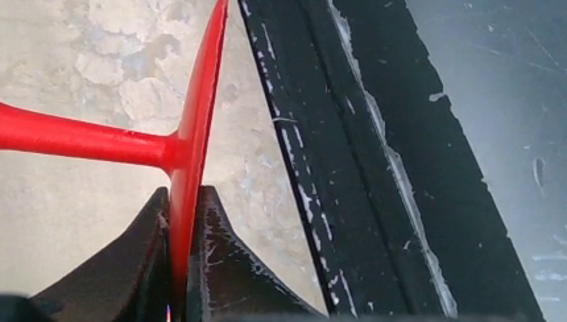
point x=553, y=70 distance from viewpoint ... 0.385 m
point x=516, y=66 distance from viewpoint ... 0.387 m
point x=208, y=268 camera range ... 0.093 m
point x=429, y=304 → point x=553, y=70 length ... 0.172 m
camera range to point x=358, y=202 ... 0.368 m
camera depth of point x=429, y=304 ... 0.347 m
